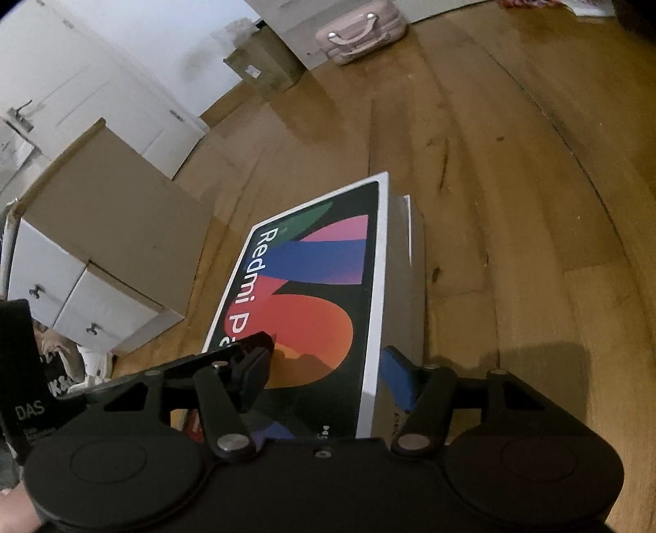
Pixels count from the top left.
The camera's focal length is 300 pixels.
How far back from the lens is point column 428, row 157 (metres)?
about 0.365 m
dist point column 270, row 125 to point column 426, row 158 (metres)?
about 0.625 m
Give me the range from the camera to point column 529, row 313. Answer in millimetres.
about 203 mm
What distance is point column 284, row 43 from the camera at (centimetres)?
about 95.7 cm
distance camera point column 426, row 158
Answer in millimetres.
about 365 mm
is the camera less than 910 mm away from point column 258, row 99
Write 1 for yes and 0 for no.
0
